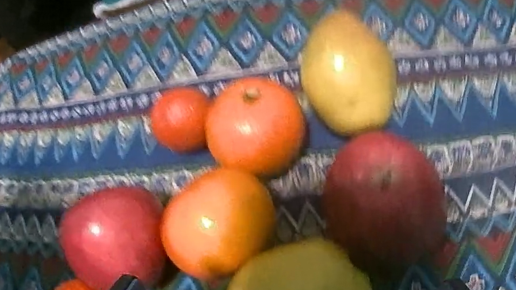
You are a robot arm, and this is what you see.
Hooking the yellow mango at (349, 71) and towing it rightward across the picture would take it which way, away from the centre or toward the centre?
away from the centre
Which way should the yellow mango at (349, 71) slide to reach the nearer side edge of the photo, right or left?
right
